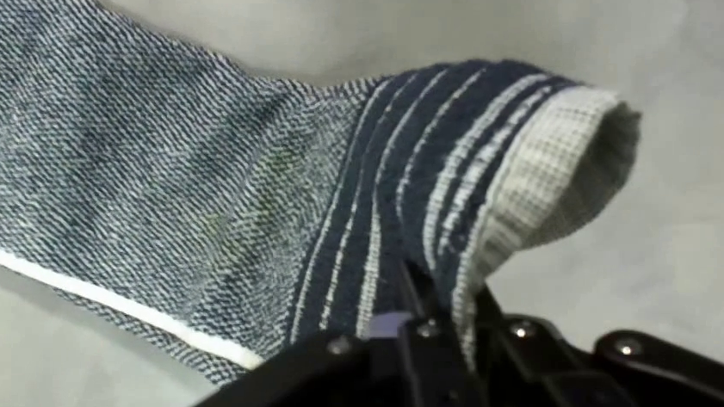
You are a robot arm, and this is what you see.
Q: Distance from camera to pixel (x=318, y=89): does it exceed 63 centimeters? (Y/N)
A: N.
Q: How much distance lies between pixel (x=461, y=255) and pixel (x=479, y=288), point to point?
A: 0.9 centimeters.
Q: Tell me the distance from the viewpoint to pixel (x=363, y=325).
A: 16.2 centimeters.
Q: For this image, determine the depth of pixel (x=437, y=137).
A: 15.6 centimeters.
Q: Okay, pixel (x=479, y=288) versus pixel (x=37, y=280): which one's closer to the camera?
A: Pixel (x=479, y=288).
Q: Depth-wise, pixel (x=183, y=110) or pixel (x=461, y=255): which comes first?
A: Pixel (x=461, y=255).
